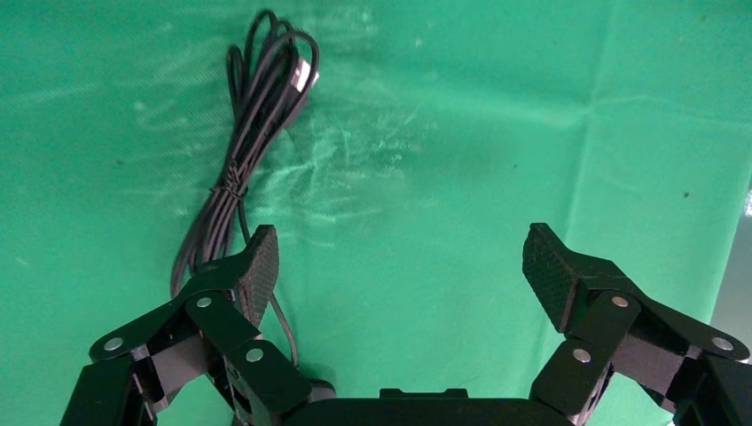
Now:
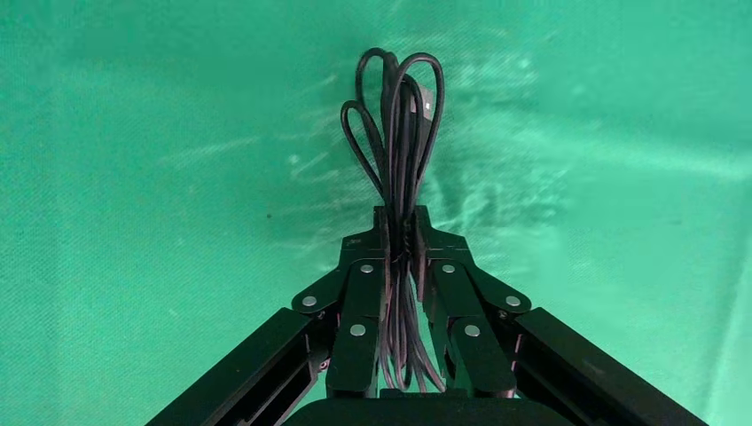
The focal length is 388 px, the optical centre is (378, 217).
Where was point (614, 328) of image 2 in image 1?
[463, 262]
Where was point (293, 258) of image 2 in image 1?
[147, 204]
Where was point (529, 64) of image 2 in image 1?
[369, 17]
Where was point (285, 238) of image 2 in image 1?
[138, 184]
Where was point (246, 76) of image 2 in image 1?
[76, 20]
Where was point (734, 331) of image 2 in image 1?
hidden
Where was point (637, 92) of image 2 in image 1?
[471, 46]
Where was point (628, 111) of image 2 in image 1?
[464, 64]
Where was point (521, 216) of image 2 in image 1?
[370, 160]
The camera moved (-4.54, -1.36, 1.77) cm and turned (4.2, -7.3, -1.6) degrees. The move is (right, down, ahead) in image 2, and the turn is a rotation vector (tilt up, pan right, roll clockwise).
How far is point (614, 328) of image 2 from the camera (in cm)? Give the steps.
Match in image 1: (463, 262)
Lens distortion: small
Corrected for the turn = (463, 262) rotated by (-4.2, 7.3, 1.6) degrees = (516, 297)
Parallax in x = 516 − 614 = -98 px
Pixels from centre = 516 − 378 = 138 px
Depth = (focal length × move right − pixels from centre × move ahead) ÷ parallax = (388 × (-4.54) − 138 × 1.77) ÷ (-98) = (-1761.52 − 244.26) ÷ (-98) = -2005.78 ÷ (-98) = 20.5 cm
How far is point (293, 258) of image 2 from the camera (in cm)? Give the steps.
Match in image 1: (147, 204)
Lens distortion: small
Corrected for the turn = (147, 204) rotated by (-4.2, 7.3, 1.6) degrees = (210, 227)
Parallax in x = 210 − 293 = -83 px
Pixels from centre = 210 − 378 = -168 px
Depth = (focal length × move right − pixels from centre × move ahead) ÷ parallax = (388 × (-4.54) − (-168) × 1.77) ÷ (-83) = (-1761.52 − (-297.36)) ÷ (-83) = -1464.16 ÷ (-83) = 17.6 cm
